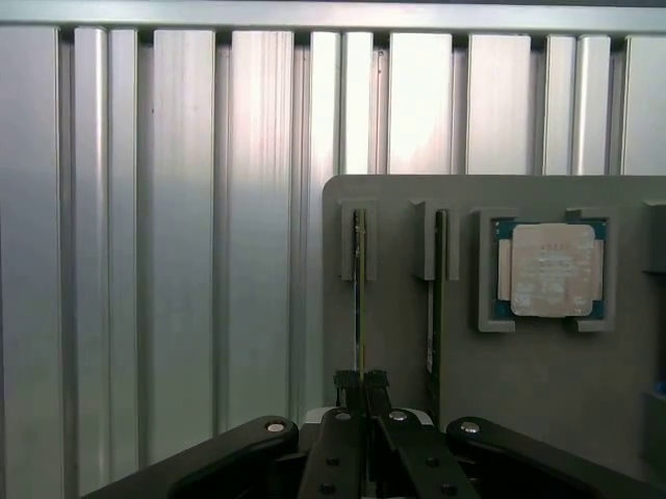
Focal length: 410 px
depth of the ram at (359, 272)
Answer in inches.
7.0 in.
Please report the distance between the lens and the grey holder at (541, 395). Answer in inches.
7.9 in.
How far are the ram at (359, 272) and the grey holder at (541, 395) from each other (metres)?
0.114 m.
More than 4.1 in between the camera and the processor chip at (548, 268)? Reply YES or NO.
YES.
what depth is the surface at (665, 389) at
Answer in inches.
7.8 in.
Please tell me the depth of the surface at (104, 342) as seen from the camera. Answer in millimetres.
211 mm.
